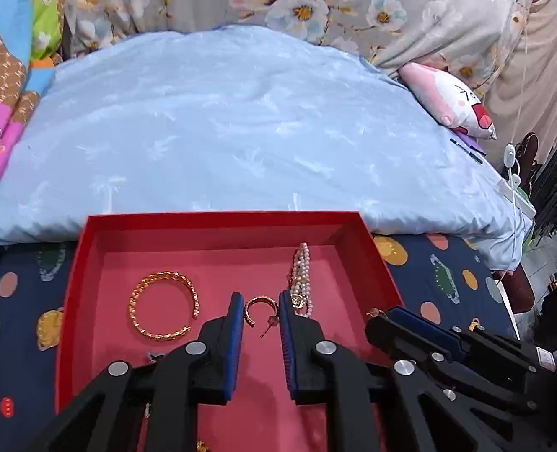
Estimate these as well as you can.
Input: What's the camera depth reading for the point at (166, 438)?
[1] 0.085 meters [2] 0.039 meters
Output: 2
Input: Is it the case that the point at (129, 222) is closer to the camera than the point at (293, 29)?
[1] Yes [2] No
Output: 1
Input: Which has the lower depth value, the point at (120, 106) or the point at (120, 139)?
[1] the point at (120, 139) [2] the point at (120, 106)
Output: 1
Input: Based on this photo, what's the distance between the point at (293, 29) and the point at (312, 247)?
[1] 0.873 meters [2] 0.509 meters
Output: 1
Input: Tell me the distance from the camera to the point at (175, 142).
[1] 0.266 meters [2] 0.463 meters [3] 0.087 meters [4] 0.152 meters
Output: 1
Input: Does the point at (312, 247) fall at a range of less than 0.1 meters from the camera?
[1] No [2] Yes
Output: 1
